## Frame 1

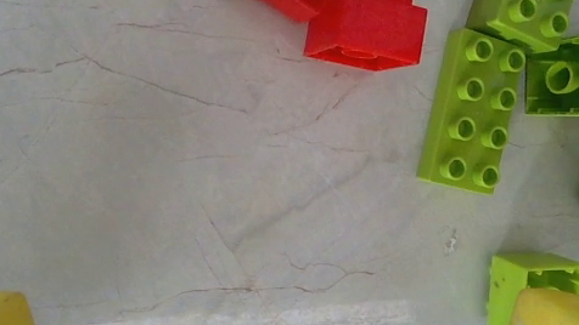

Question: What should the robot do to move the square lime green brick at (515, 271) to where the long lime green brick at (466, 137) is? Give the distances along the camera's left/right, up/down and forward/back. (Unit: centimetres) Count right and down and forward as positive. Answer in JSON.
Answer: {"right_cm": -2.2, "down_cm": -5.4, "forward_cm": -0.6}

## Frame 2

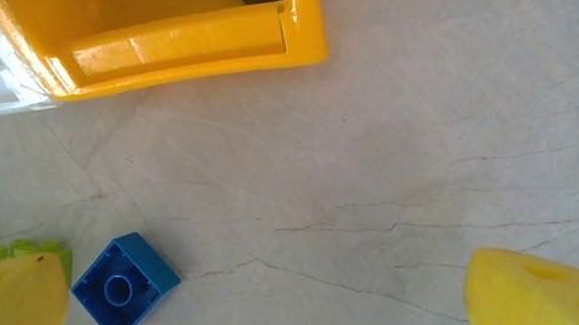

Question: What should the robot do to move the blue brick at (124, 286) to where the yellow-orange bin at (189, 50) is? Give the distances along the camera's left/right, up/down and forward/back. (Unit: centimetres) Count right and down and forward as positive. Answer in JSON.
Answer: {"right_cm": 3.1, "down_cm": -10.1, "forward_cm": -1.8}

